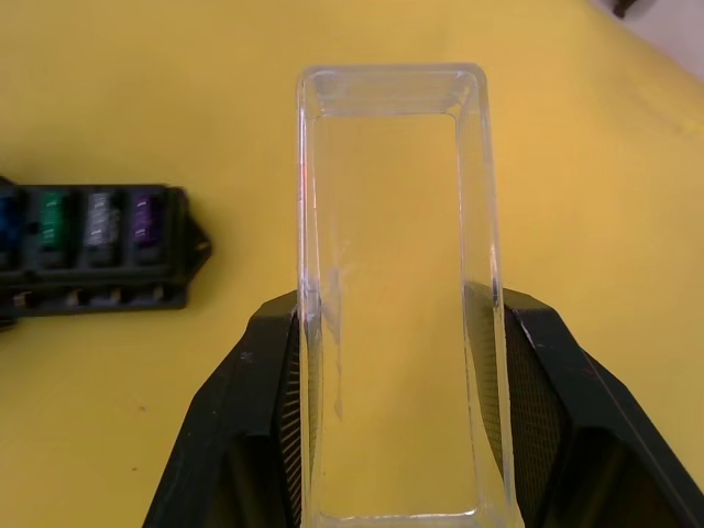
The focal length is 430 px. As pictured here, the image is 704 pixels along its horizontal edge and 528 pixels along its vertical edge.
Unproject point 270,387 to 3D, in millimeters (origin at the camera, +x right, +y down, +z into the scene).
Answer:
(-12, 19, 63)

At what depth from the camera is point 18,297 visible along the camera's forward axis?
148 millimetres

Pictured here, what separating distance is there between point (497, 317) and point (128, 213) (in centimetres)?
13.3

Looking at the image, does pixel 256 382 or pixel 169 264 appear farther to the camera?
pixel 169 264

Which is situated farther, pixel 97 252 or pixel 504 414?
pixel 97 252

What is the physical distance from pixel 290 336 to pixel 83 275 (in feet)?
0.358

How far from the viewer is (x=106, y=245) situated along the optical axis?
14.8 centimetres

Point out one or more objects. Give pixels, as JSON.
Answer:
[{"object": "cover", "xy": [398, 275]}]

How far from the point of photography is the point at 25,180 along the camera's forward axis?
178 millimetres

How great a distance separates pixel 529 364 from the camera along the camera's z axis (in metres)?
0.069

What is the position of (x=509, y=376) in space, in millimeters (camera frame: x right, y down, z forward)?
(27, 20, 75)

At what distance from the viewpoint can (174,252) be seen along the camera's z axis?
157 millimetres

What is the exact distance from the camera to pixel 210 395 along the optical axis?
0.063 metres

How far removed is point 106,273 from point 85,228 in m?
0.019

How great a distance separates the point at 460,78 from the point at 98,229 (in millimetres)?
127

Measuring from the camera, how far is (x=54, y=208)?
0.146 m

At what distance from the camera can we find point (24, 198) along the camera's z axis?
0.150m
